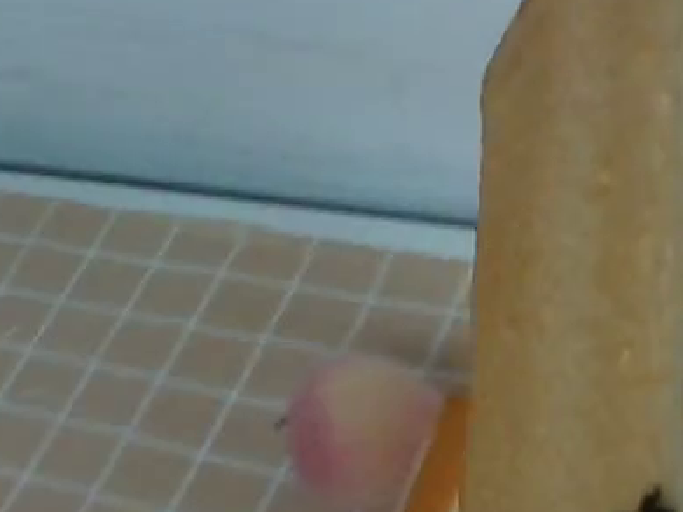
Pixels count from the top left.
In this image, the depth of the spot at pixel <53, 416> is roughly 86 cm.
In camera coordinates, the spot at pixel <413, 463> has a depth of 71 cm.
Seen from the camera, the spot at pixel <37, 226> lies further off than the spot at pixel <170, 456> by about 16 cm.
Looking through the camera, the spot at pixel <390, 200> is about 89 cm away.
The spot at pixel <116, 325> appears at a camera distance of 89 cm.
